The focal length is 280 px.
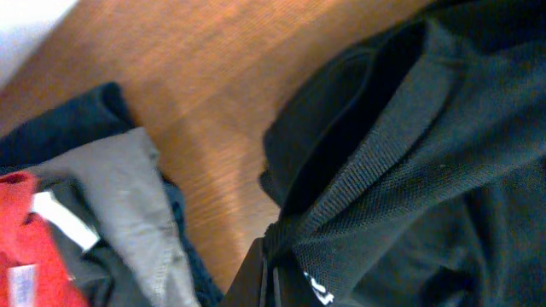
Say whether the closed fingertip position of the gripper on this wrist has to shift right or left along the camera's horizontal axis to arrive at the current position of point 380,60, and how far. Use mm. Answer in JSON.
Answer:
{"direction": "right", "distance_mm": 71}

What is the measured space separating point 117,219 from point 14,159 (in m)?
0.178

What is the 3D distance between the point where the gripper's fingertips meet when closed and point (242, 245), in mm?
193

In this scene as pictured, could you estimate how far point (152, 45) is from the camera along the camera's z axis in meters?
0.255

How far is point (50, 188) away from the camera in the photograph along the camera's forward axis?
8.72 inches

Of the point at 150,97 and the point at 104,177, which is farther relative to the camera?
the point at 150,97

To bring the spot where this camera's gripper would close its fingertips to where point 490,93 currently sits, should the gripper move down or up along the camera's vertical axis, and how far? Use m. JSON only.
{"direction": "up", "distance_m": 0.069}

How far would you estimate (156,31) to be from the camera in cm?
25.0

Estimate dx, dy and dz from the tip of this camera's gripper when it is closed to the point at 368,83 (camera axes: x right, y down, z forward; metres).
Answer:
(0.064, -0.080, 0.088)

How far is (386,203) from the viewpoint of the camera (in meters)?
0.133

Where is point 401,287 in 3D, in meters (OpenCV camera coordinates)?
(0.098, 0.103, 0.211)

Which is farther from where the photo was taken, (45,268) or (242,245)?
(242,245)

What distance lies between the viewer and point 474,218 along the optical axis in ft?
0.664

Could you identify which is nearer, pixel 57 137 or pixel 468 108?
pixel 468 108

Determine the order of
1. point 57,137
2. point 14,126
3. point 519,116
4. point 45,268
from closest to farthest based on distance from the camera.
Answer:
point 519,116, point 45,268, point 57,137, point 14,126

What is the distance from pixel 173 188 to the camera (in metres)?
0.267

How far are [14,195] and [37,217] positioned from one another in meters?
0.025

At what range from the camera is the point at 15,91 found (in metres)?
0.313

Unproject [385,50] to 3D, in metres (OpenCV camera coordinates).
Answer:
(0.073, -0.068, 0.180)

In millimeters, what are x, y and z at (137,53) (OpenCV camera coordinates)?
(-129, -95, 261)

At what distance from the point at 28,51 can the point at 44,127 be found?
0.083m

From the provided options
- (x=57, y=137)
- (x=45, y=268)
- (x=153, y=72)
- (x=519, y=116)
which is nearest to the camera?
(x=519, y=116)

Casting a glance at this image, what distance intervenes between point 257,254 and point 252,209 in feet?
0.618

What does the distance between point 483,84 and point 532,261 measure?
0.138 metres

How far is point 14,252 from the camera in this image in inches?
8.13

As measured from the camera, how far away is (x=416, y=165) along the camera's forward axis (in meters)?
0.140

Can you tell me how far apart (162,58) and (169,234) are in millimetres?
158
